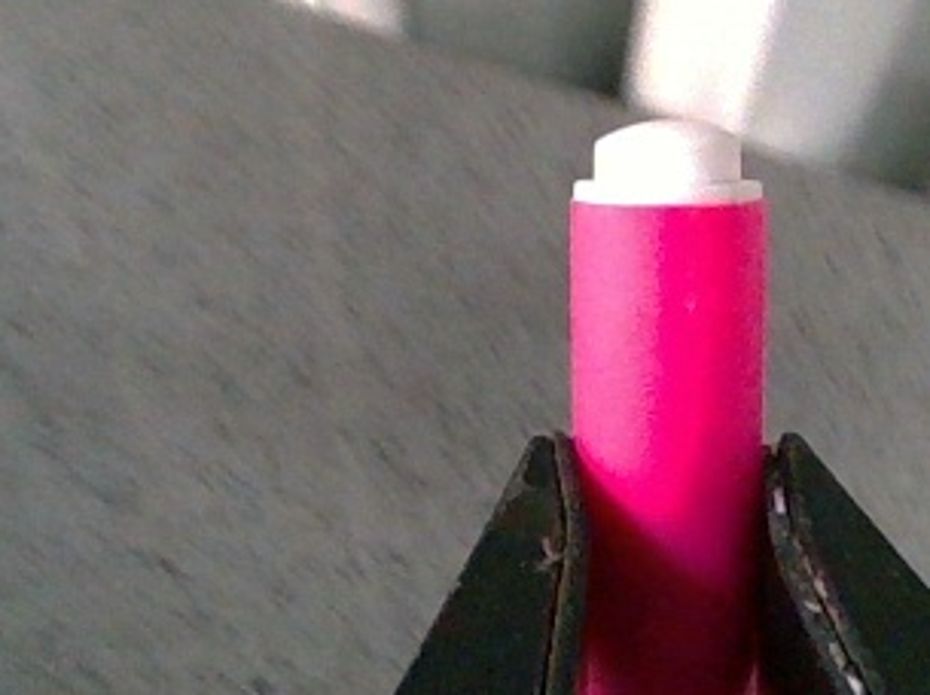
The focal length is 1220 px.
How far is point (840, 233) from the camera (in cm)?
33.0
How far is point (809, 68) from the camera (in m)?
0.328
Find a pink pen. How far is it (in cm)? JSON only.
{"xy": [669, 230], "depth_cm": 8.8}
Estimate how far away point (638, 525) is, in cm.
8.9
